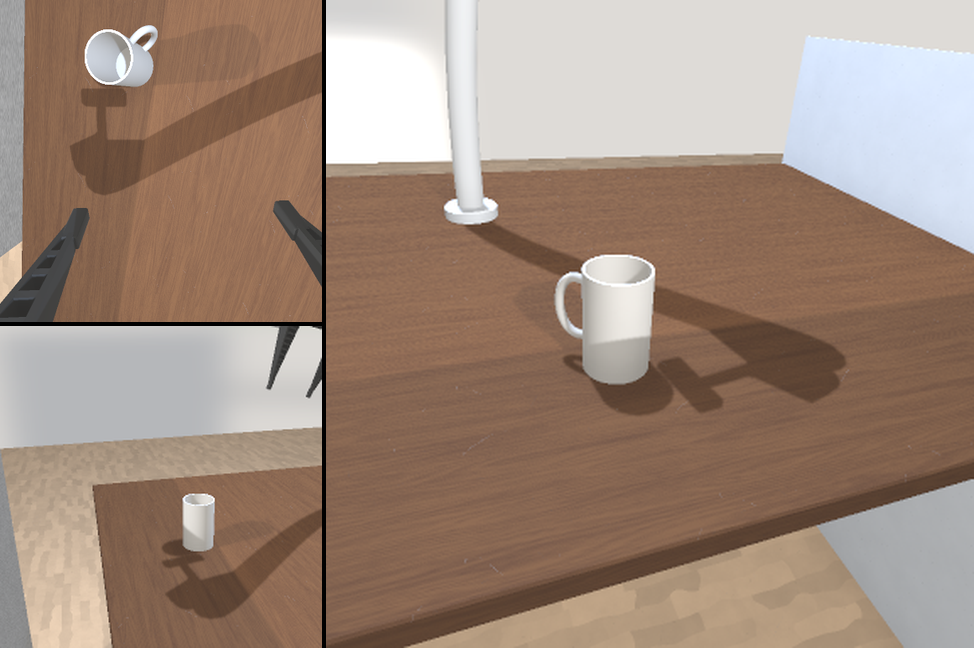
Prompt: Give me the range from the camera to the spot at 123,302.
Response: approximately 61cm

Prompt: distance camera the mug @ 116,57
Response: approximately 46cm

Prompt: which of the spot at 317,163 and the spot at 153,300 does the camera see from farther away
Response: the spot at 153,300

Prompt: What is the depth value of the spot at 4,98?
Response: approximately 82cm

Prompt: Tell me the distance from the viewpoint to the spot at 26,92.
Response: approximately 53cm

